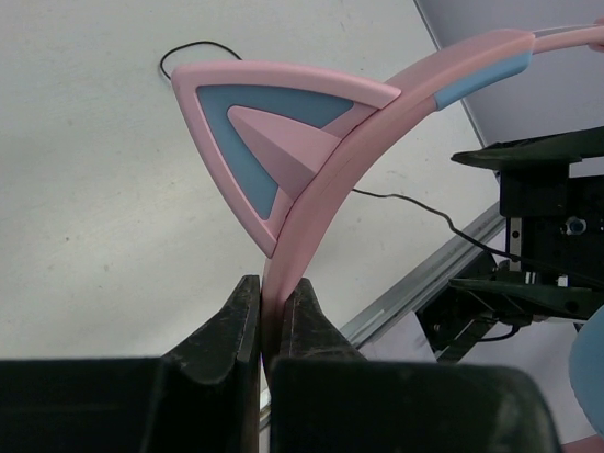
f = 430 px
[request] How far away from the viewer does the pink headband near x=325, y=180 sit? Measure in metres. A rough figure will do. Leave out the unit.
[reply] 0.11
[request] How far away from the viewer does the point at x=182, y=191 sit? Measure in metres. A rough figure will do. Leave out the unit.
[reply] 0.48
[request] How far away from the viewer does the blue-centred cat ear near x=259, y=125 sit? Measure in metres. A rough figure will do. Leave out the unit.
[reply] 0.10
